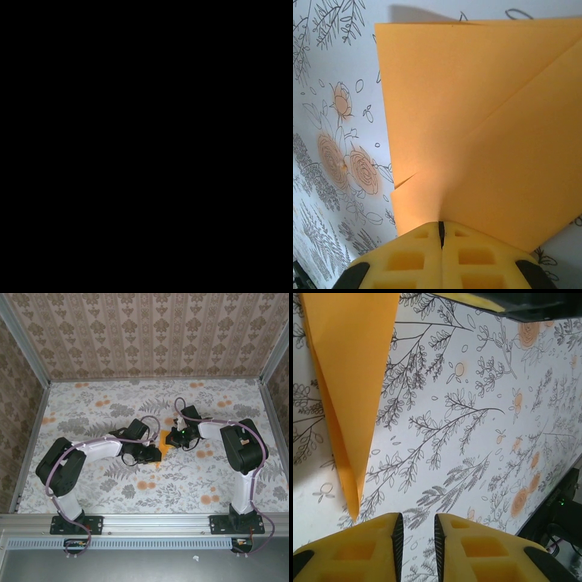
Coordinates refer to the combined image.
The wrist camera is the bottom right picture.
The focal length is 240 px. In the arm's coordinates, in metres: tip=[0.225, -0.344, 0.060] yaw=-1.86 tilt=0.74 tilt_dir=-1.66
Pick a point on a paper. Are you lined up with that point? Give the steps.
Paper: pixel (355, 383)
Going straight down, the gripper lands at: (365, 486)
Gap right in the image ≈ 0.000 m
Gap up in the image ≈ 0.052 m
Image right, in the arm's axes = (cos(yaw), sin(yaw)) = (cos(-1.86), sin(-1.86)) = (-0.285, -0.958)
Image up, in the arm's axes = (-sin(yaw), cos(yaw)) = (0.958, -0.285)
Move = gap right * image right + gap up * image up = 0.000 * (-0.285, -0.958) + 0.052 * (0.958, -0.285) = (0.050, -0.015) m
New position = tip + move = (0.225, -0.344) + (0.050, -0.015) = (0.275, -0.359) m
Length of the move = sqrt(0.050^2 + (-0.015)^2) = 0.052 m
Lined up (within 0.02 m)? 0.052 >= 0.02, so no
